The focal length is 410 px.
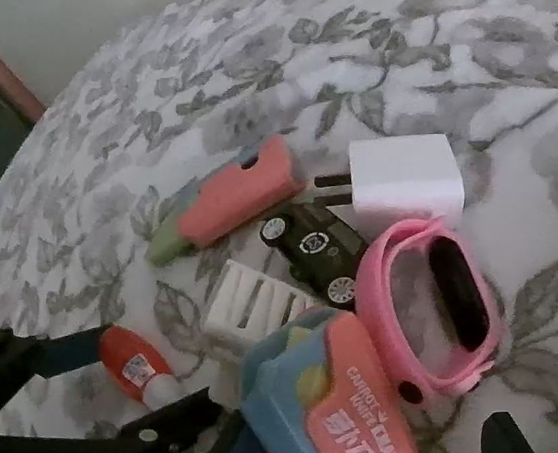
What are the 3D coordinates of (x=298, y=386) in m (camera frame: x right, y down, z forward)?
(0.004, 0.039, 0.097)

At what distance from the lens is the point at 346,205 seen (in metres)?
0.165

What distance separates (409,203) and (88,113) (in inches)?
18.61

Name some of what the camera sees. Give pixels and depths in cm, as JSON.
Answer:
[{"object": "white charger", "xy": [405, 176], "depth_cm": 15.0}, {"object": "pink watch", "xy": [437, 298], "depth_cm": 14.8}]

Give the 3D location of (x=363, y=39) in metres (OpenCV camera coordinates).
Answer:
(0.052, -0.134, 0.268)

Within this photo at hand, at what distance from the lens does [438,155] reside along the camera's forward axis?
154 millimetres

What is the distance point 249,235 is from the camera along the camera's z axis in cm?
21.4

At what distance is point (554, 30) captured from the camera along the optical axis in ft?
0.649

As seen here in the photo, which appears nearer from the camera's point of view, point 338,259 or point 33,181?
point 338,259

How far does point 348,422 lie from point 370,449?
0.038ft

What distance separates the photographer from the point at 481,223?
0.156 metres

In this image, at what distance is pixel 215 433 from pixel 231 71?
0.277 meters

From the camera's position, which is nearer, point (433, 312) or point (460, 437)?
point (460, 437)

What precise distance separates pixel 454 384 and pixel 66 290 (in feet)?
0.924

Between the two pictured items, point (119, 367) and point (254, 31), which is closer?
point (119, 367)

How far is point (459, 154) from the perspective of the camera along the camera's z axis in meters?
0.179

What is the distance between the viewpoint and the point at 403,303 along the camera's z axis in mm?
154

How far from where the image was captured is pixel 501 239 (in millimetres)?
148
